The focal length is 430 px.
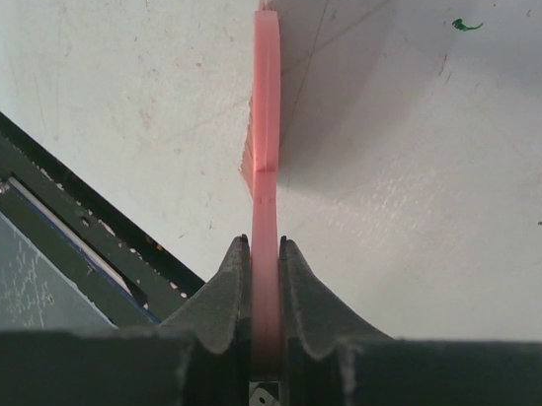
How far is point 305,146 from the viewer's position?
0.839 feet

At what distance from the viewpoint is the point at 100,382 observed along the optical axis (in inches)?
1.28

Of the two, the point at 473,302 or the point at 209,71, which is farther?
the point at 209,71

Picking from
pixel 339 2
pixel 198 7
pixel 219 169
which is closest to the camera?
pixel 339 2

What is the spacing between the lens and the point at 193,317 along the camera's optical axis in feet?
0.273

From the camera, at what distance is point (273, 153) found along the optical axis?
15.6cm

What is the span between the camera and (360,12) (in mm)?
209

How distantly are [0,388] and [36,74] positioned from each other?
42.9 centimetres

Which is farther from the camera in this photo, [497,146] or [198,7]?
[198,7]

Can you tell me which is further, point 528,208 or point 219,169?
point 219,169

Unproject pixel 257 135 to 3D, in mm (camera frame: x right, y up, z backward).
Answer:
(-5, 25, -156)

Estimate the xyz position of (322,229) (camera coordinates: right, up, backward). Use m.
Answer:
(0.033, -0.016, -0.271)

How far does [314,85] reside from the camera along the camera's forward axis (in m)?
0.238

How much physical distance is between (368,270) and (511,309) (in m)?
0.079

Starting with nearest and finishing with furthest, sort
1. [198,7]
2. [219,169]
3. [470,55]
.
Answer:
[470,55] < [198,7] < [219,169]

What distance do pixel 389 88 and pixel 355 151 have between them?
4.0cm

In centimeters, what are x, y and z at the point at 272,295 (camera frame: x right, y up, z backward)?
(0.0, -2.3, -10.6)

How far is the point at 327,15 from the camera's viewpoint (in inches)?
8.64

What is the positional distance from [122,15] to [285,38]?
0.449 ft

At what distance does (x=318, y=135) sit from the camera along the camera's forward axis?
24.8cm

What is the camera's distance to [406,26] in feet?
0.658

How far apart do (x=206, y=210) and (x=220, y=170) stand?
0.125 feet

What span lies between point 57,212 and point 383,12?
39.2cm
